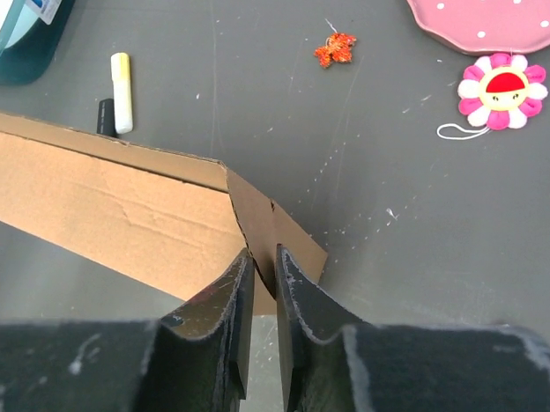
**Question:** How far back from the lens is the point at x=532, y=275?
**Answer:** Around 28.7cm

**Question:** In this image, which is closer: the point at x=70, y=308 or the point at x=41, y=33?
**Answer:** The point at x=70, y=308

**Question:** Find the distance between the point at x=467, y=136 and the camera.
**Answer:** Around 32.4cm

**Question:** camera distance: the point at x=119, y=114 less than the point at x=526, y=288?
**Answer:** No

**Question:** How far away does the point at x=65, y=217 sit from the point where this was shot?
**Answer:** Around 21.6cm

**Question:** How much is the distance from the point at x=532, y=275 to the point at x=41, y=33?
**Answer:** Around 68.9cm

**Question:** Report the point-to-point distance between the point at x=119, y=114 and the point at x=65, y=217.
**Answer:** Around 27.7cm

